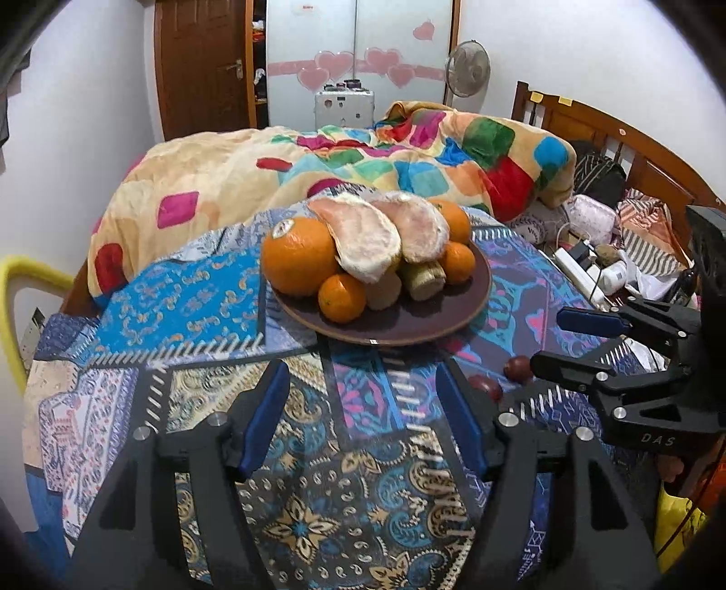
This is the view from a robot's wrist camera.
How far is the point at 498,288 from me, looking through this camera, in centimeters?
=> 24.7 centimeters
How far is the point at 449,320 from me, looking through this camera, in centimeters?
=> 19.4 centimeters
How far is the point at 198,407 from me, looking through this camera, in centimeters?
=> 15.4 centimeters
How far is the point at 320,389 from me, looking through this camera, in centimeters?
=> 17.1 centimeters
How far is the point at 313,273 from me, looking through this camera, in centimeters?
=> 19.4 centimeters
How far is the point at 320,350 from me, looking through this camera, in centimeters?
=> 19.4 centimeters
